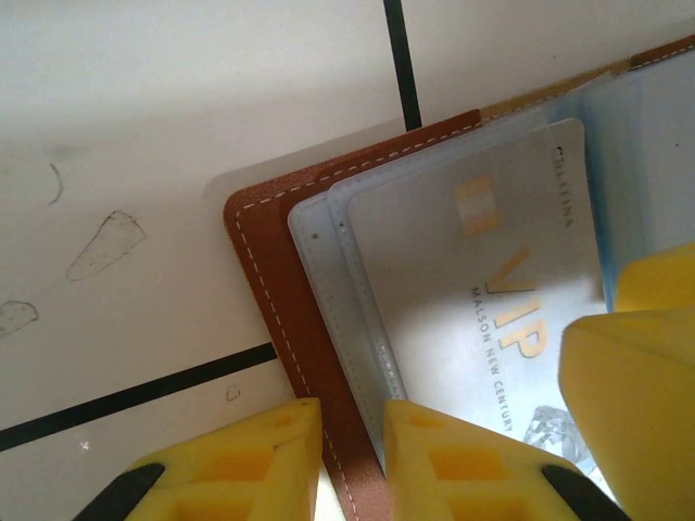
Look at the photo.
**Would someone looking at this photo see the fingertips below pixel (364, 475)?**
No

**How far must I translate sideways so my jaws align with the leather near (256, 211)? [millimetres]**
Left 18 mm

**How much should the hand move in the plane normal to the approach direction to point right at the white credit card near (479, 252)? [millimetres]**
Right 27 mm, then up 34 mm

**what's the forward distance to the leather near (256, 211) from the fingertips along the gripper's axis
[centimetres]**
About 0.9 cm

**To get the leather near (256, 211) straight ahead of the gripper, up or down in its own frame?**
Up

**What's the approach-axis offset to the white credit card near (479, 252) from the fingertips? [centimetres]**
About 1.4 cm

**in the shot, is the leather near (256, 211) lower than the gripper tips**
No

